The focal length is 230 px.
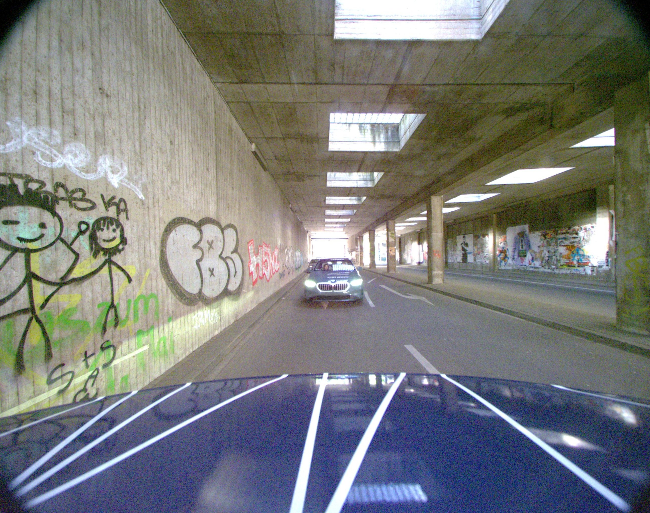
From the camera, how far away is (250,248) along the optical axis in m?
6.66

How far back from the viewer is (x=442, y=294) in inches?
339

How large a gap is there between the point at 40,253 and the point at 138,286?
99 centimetres

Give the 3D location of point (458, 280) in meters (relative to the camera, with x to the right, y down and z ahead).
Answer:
(7.97, 1.30, 13.72)

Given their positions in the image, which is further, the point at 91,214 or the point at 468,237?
the point at 468,237

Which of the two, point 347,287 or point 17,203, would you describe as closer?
point 17,203

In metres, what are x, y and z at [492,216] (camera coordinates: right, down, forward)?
(12.91, -3.33, 17.73)

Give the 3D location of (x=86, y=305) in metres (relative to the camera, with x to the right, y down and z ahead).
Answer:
(-2.16, 0.42, 2.05)

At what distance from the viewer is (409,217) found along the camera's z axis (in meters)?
19.7

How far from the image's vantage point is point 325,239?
45373 millimetres

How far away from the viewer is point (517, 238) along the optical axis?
15.8m

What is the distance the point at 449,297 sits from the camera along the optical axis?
8.00m

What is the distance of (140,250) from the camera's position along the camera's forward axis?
105 inches

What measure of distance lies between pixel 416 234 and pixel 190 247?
33.4 meters

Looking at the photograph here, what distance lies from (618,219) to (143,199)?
7164mm

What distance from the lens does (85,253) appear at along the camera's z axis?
206 cm

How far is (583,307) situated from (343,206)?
37.5 ft

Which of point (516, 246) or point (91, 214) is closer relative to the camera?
point (91, 214)

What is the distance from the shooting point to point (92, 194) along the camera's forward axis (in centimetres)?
213

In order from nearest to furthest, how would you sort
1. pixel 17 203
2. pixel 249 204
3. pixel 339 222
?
1. pixel 17 203
2. pixel 249 204
3. pixel 339 222

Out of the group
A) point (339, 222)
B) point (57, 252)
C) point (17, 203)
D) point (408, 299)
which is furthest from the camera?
point (339, 222)

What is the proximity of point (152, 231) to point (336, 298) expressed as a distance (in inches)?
186

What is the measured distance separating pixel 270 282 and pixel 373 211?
10400mm
